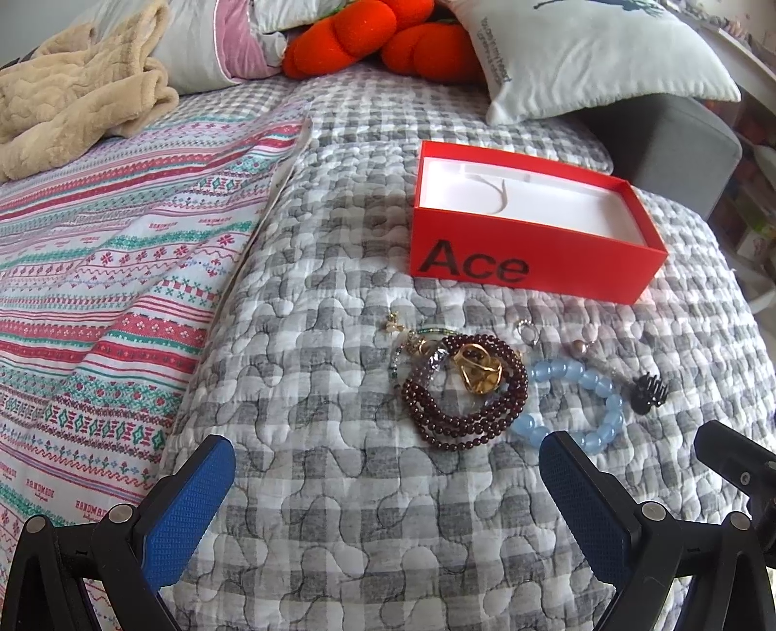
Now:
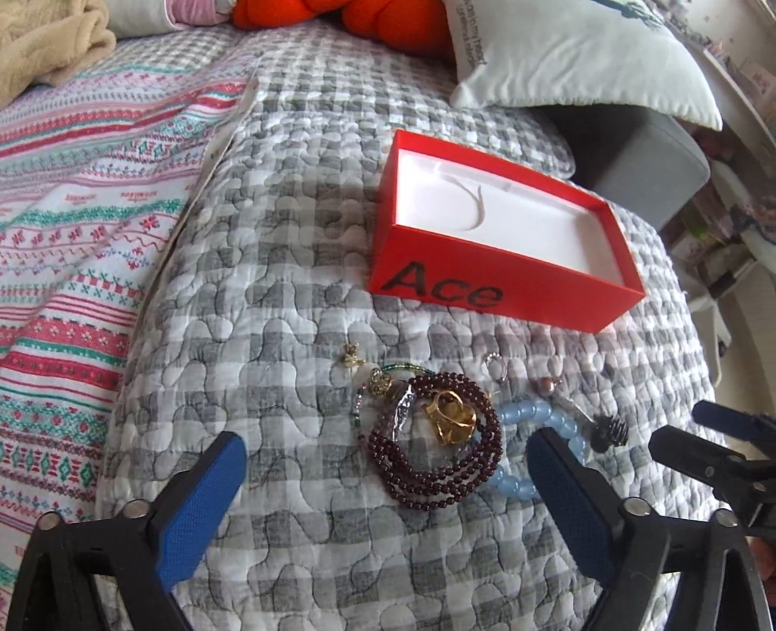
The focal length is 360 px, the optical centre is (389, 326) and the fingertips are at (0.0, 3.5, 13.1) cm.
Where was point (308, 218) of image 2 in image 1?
[357, 223]
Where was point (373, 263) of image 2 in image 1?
[410, 249]
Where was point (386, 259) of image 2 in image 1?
[417, 240]
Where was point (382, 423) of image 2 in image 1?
[416, 373]
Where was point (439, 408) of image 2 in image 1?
[464, 356]
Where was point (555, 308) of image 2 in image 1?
[583, 278]
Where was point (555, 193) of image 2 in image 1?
[576, 179]
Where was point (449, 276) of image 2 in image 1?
[475, 251]
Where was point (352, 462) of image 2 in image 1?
[388, 408]
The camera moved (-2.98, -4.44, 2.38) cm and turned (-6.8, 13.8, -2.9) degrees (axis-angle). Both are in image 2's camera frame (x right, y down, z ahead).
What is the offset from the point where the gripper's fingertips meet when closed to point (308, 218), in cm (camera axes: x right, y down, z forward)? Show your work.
In image 1: (357, 223)
Lens distortion: small
Corrected for the turn = (357, 223) rotated by (6.8, -13.8, 2.9) degrees = (269, 164)
Parallax in y = 164 - 218 = -54 px
Pixels from centre = 164 - 326 = -162 px
Depth = (focal length × move down - pixels from centre × move ahead) / parallax = (360 × (-4.44) - (-162) × 2.38) / (-54) = (-1598.4 - (-385.56)) / (-54) = -1212.84 / (-54) = 22.5 cm
Right of the camera ≈ -5.3 cm
Down from the camera ≈ -7.1 cm
Offset = (right, down, depth) - fingertips = (-5.3, -7.1, 22.5) - (0.0, 3.5, 13.1) = (-5.3, -10.6, 9.4) cm
Between the fingers? no
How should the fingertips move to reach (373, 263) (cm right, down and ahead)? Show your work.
In image 1: (410, 249)
Lens distortion: small
Corrected for the turn = (410, 249) rotated by (6.8, -13.8, 2.9) degrees = (327, 200)
Parallax in y = 200 - 263 = -63 px
Pixels from centre = 200 - 326 = -126 px
Depth = (focal length × move down - pixels from centre × move ahead) / parallax = (360 × (-4.44) - (-126) × 2.38) / (-63) = (-1598.4 - (-299.88)) / (-63) = -1298.52 / (-63) = 20.6 cm
Right of the camera = (x - centre x) × depth / focal length = (373 - 389) × 20.6 / 360 = -0.9 cm
Down from the camera = (y - centre y) × depth / focal length = (263 - 326) × 20.6 / 360 = -3.6 cm
Offset = (right, down, depth) - fingertips = (-0.9, -3.6, 20.6) - (0.0, 3.5, 13.1) = (-0.9, -7.1, 7.5) cm
Between the fingers? no
